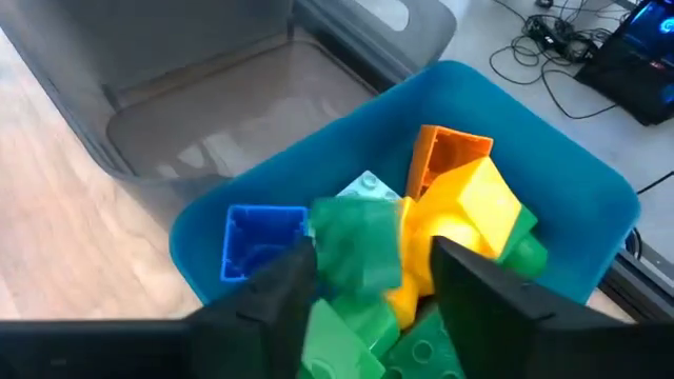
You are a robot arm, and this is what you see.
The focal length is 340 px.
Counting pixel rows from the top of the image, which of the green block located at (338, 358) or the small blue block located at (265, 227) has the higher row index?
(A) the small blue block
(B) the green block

(B)

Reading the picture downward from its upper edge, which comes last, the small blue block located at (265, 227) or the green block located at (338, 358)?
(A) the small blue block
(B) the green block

(B)

